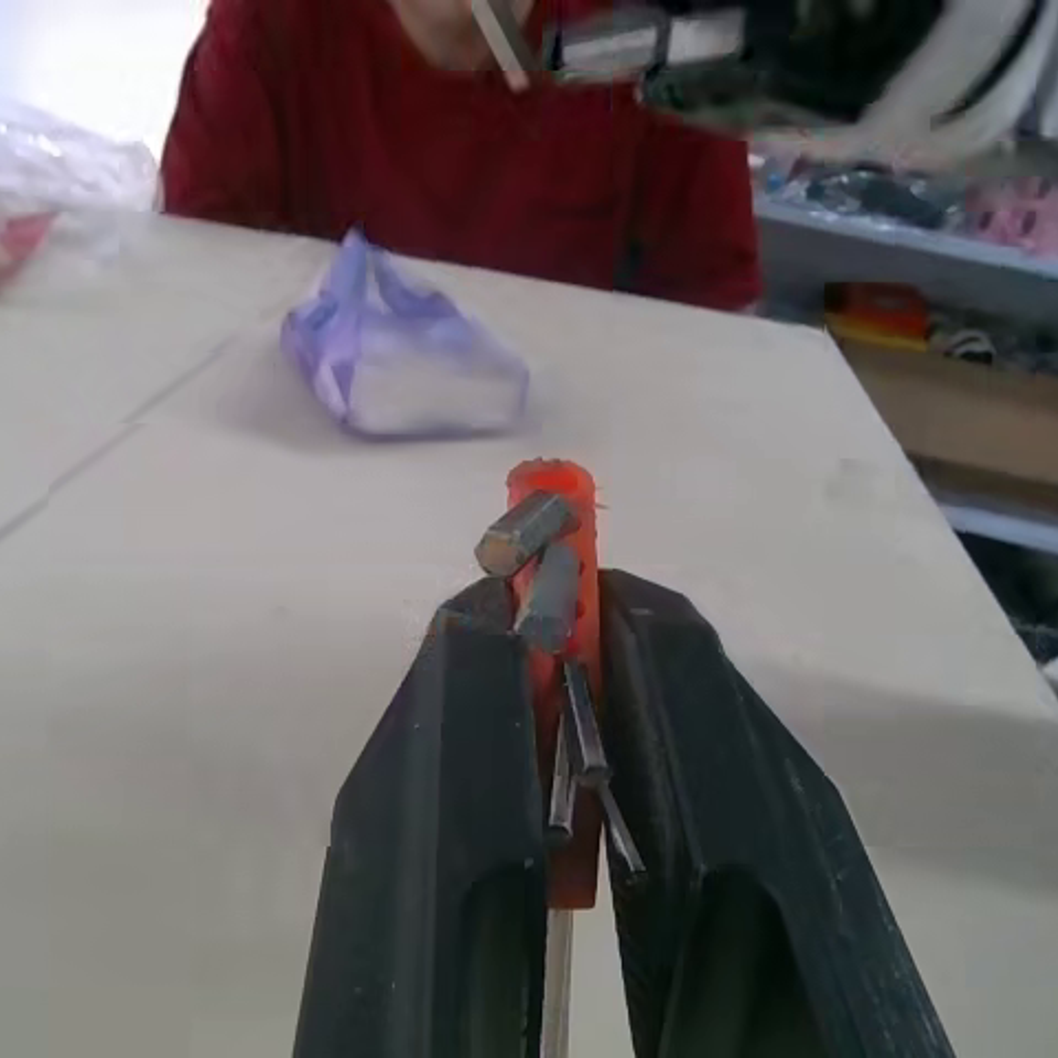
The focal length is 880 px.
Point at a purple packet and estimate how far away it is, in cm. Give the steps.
Pixel: (391, 358)
Edge pixels: (311, 298), (490, 431)
Size in the image = sqrt((490 - 311)^2 + (431 - 298)^2) = 223 px
Physical size ≈ 10.6 cm
Depth = focal length * physical size / size in the image = 880 * 10.6 / 223 = 41.8 cm
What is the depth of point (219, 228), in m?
0.748
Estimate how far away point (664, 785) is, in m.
0.065
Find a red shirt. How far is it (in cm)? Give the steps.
Pixel: (318, 126)
Edge pixels: (182, 90), (751, 189)
Size in the image = sqrt((751 - 182)^2 + (189 - 90)^2) = 578 px
Physical size ≈ 53.9 cm
Depth = focal length * physical size / size in the image = 880 * 53.9 / 578 = 82.1 cm
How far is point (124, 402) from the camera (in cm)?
40.9
